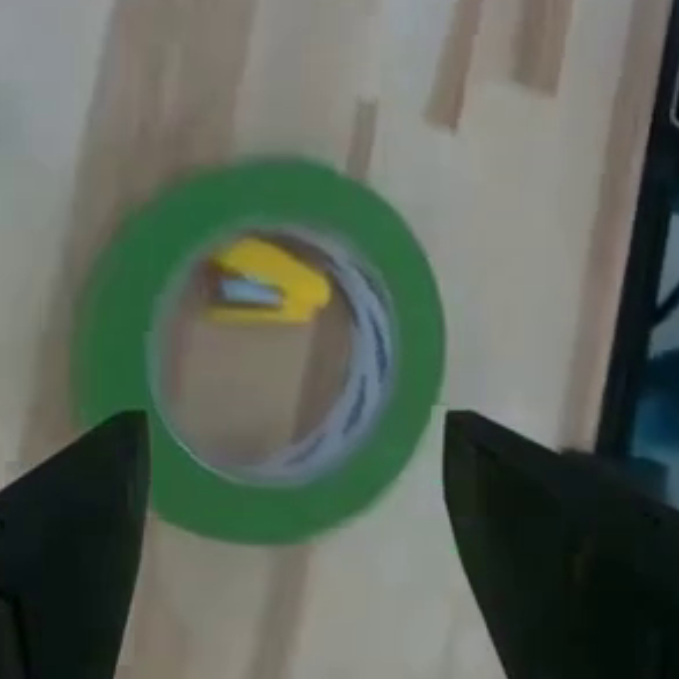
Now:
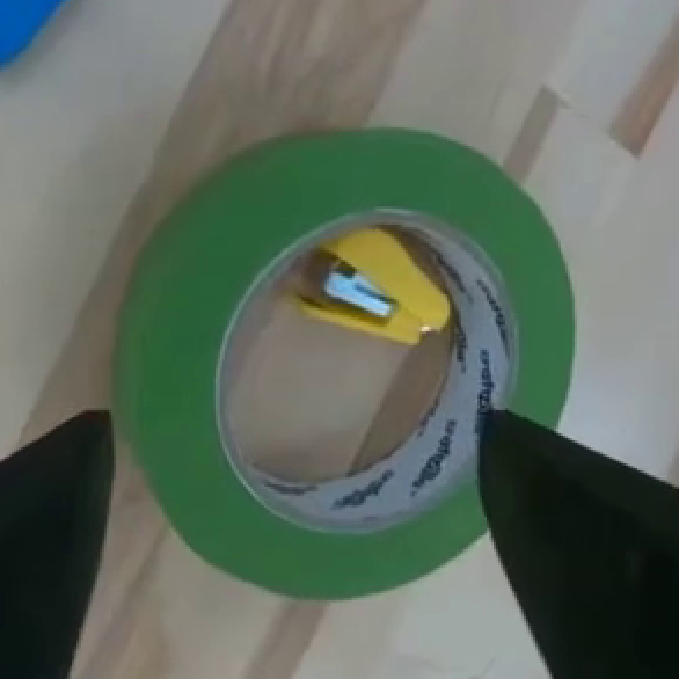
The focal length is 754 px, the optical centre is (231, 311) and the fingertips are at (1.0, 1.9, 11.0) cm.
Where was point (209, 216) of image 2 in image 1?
[114, 259]
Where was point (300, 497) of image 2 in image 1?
[257, 466]
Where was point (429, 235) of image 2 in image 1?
[296, 229]
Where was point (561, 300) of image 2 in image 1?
[416, 259]
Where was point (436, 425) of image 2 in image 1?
[353, 383]
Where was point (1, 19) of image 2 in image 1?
out of view
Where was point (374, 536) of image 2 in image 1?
[322, 479]
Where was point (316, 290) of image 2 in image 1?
[216, 299]
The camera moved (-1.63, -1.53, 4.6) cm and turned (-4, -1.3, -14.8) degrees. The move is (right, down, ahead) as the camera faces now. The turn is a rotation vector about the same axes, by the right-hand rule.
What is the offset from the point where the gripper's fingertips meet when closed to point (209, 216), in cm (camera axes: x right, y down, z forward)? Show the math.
In image 1: (114, 259)
Lens distortion: small
With the camera's turn undone = (114, 259) rotated by (4, 1.3, 14.8) degrees = (154, 180)
Shift in x = 154 - 209 = -55 px
Pixels from centre = 154 - 231 = -77 px
Depth = (focal length * move right - pixels from centre * move ahead) / shift = (754 * (-1.63) - (-77) * 4.6) / (-55) = (-1229.02 - (-354.2)) / (-55) = -874.82 / (-55) = 15.9 cm
Right of the camera = (x - centre x) * depth / focal length = (209 - 231) * 15.9 / 754 = -0.5 cm
Down from the camera = (y - centre y) * depth / focal length = (216 - 311) * 15.9 / 754 = -2.0 cm
From the fingertips = (right, down, depth) - fingertips = (-0.5, -2.0, 15.9) - (1.0, 1.9, 11.0) = (-1.5, -3.9, 4.9) cm
Between the fingers? no
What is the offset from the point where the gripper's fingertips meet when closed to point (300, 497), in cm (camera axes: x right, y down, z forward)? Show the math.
In image 1: (257, 466)
Lens distortion: small
With the camera's turn undone = (257, 466) rotated by (4, 1.3, 14.8) degrees = (240, 416)
Shift in y = 416 - 497 = -81 px
Pixels from centre = 416 - 311 = 105 px
Depth = (focal length * move down - pixels from centre * move ahead) / shift = (754 * (-1.53) - 105 * 4.6) / (-81) = (-1153.62 - 483) / (-81) = -1636.62 / (-81) = 20.2 cm
Right of the camera = (x - centre x) * depth / focal length = (300 - 231) * 20.2 / 754 = 1.8 cm
Down from the camera = (y - centre y) * depth / focal length = (497 - 311) * 20.2 / 754 = 5.0 cm
From the fingertips = (right, down, depth) - fingertips = (1.8, 5.0, 20.2) - (1.0, 1.9, 11.0) = (0.8, 3.1, 9.2) cm
Between the fingers? no
